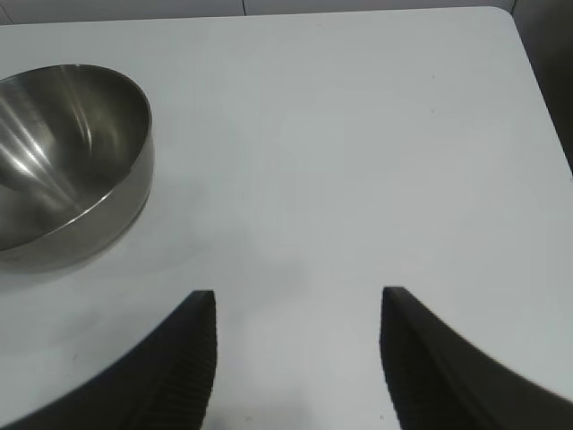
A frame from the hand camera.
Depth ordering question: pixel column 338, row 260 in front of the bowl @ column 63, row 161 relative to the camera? Yes.
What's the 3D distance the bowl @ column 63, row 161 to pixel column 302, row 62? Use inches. Approximately 11.7 inches.
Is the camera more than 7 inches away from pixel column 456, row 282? Yes.
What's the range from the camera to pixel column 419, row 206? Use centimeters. Approximately 41.5 centimeters.
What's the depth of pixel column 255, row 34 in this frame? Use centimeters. Approximately 62.1 centimeters.
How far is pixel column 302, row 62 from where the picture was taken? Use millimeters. Approximately 572 millimeters.
